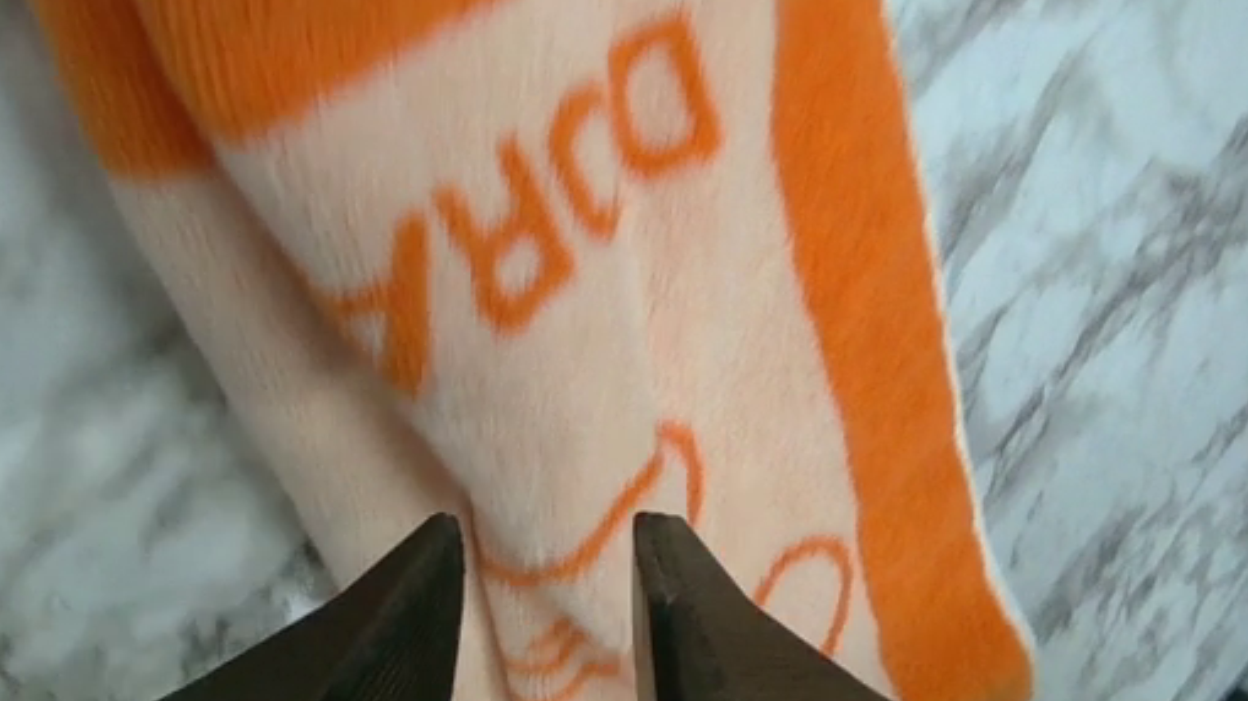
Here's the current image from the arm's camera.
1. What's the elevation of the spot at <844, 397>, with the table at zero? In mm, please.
22
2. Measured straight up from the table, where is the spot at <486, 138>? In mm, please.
34
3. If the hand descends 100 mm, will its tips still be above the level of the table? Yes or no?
no
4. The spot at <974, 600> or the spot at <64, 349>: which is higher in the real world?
spot at <974, 600>
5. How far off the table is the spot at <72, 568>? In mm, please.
0
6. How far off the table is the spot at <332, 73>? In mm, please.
39
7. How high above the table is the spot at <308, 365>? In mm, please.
23
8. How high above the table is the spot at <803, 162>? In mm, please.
22
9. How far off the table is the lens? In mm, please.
178
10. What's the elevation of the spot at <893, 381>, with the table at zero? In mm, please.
23
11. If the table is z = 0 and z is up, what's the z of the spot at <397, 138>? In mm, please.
38
